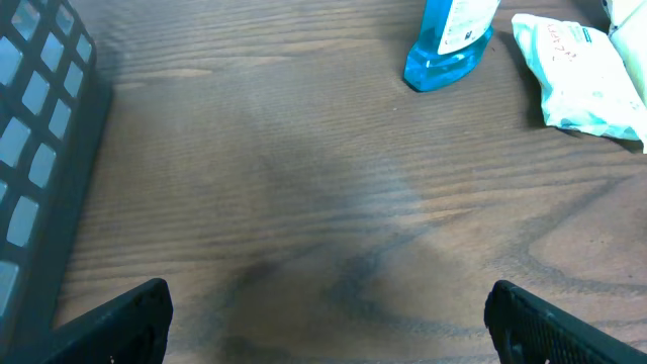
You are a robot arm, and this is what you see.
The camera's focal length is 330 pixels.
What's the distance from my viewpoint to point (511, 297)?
About 0.084m.
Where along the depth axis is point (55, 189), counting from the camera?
About 0.197m.
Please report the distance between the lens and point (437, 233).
About 0.211m.
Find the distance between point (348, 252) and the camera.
About 0.208m.
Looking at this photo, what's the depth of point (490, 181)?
About 0.227m.
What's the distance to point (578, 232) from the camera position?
About 0.207m.
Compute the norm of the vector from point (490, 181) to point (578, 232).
About 0.060m.
